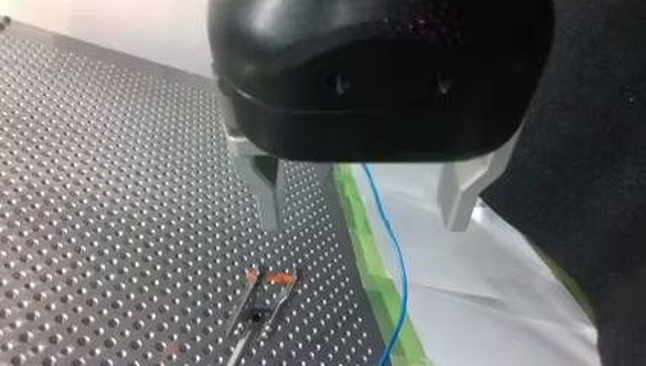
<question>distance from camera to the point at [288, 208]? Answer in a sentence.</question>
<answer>That's 636 millimetres.</answer>
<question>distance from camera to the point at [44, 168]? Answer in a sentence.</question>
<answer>That's 508 millimetres.</answer>
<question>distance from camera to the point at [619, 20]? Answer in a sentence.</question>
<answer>That's 700 millimetres.</answer>
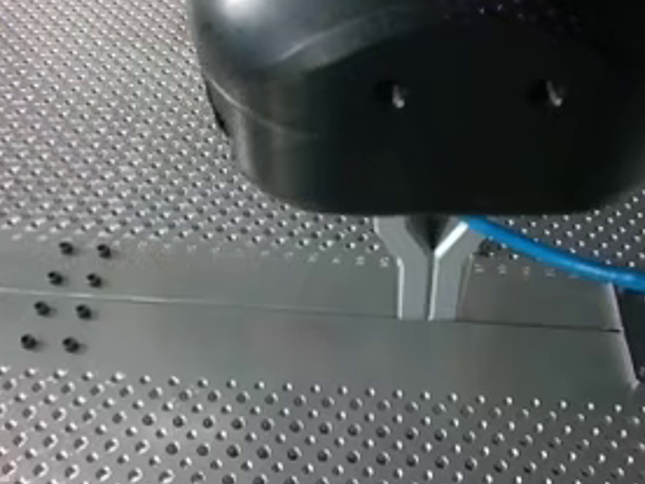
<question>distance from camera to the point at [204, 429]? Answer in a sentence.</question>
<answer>That's 488 millimetres.</answer>
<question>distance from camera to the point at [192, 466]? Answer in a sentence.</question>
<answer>That's 470 millimetres.</answer>
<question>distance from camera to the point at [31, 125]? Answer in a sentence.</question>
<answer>That's 695 millimetres.</answer>
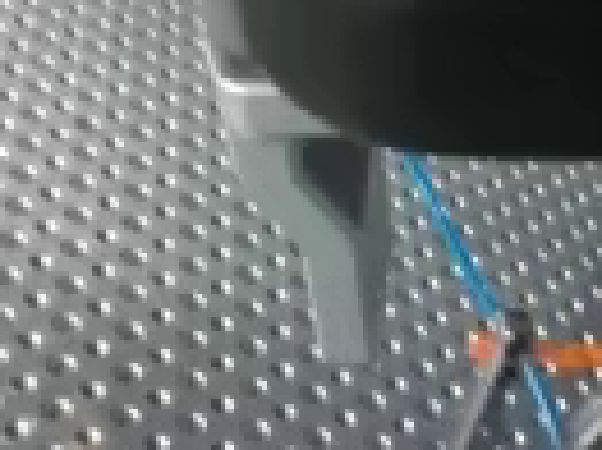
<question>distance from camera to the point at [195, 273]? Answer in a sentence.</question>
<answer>That's 512 millimetres.</answer>
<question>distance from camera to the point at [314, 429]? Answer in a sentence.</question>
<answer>That's 456 millimetres.</answer>
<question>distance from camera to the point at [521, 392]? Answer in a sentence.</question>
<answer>That's 493 millimetres.</answer>
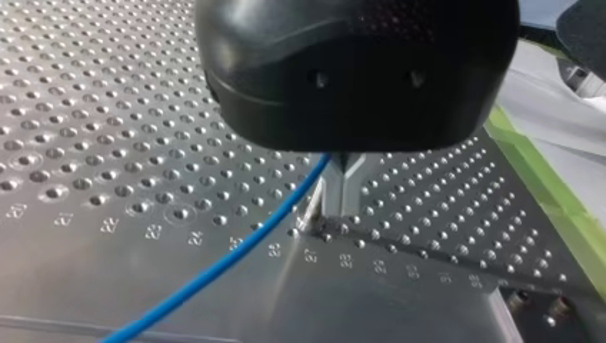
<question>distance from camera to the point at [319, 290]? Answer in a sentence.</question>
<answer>That's 214 millimetres.</answer>
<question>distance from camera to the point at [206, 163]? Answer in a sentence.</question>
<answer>That's 263 millimetres.</answer>
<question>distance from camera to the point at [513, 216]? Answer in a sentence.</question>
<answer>That's 320 millimetres.</answer>
